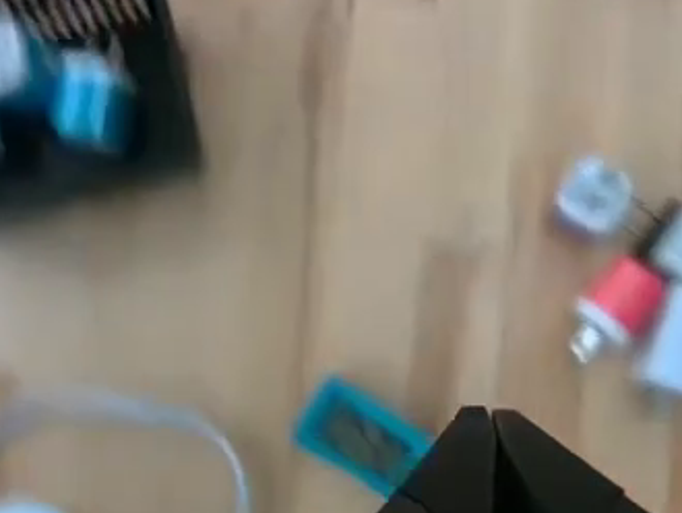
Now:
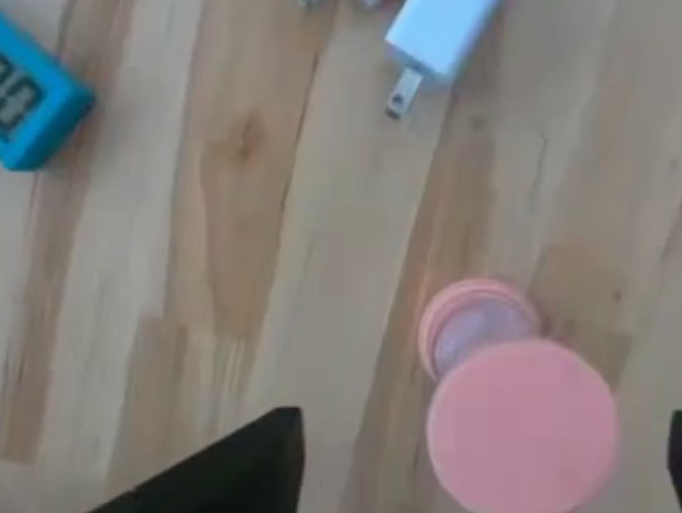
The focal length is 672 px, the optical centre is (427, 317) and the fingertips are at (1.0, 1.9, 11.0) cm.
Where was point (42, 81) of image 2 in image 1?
[408, 442]
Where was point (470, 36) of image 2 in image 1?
out of view
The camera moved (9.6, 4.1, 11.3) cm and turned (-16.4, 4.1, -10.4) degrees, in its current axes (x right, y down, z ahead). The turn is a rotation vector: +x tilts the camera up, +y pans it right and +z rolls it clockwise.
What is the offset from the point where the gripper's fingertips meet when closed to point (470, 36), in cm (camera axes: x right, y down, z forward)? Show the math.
In image 1: out of view, so can't triangulate
Depth by eye: about 21.9 cm
Right of the camera = (x - centre x) * depth / focal length = (470 - 427) * 21.9 / 672 = 1.4 cm
Down from the camera = (y - centre y) * depth / focal length = (36 - 317) * 21.9 / 672 = -9.2 cm
From the fingertips = (right, down, depth) - fingertips = (1.4, -9.2, 21.9) - (1.0, 1.9, 11.0) = (0.4, -11.1, 10.9) cm
Between the fingers? no
